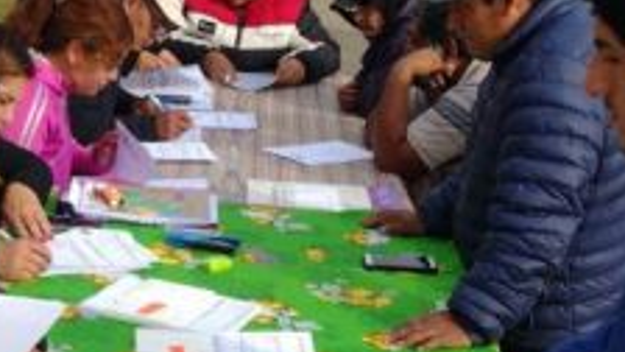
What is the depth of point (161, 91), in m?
5.19
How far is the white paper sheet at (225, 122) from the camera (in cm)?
482.0
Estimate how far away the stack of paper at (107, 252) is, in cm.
337.3
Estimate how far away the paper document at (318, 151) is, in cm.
453.1
